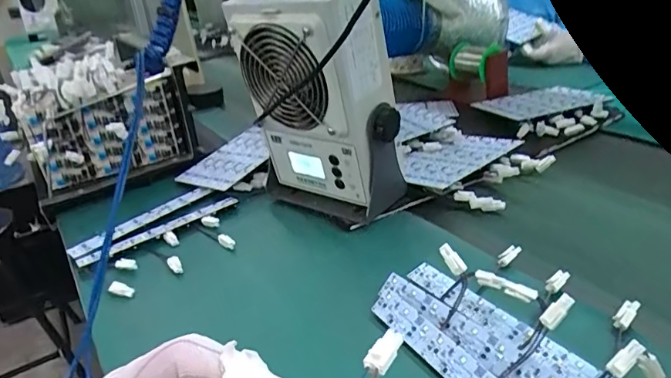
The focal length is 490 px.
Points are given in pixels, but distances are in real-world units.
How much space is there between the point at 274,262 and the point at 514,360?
11.99 inches

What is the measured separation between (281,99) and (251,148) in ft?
0.886

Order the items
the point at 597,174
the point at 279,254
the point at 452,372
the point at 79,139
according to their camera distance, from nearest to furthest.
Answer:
1. the point at 452,372
2. the point at 279,254
3. the point at 79,139
4. the point at 597,174

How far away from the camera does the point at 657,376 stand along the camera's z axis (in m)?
0.331

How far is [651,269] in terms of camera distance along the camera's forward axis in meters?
0.548

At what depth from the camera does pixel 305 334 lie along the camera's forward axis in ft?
2.134

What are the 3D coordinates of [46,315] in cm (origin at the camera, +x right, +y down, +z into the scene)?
(-100.5, 44.1, 172.0)

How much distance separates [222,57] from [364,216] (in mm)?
1946

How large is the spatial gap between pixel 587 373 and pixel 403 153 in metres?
0.410

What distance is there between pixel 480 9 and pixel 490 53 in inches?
8.31

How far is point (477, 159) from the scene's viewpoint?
0.671m

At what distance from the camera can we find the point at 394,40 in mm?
991

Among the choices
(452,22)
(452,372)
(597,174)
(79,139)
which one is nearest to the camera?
(452,372)

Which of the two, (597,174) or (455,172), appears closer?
(455,172)

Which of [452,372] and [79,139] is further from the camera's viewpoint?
[79,139]

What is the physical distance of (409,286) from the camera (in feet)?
1.447

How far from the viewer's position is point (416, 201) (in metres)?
0.616

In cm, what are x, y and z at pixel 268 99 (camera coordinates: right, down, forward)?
(-7.4, -9.8, 54.6)

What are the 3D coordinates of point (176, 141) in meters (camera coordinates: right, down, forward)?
(-0.251, -0.075, 0.780)

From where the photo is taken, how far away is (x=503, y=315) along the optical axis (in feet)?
1.323

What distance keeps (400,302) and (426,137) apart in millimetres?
386

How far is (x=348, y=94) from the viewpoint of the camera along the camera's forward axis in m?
0.496

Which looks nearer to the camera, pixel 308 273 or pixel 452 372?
pixel 452 372
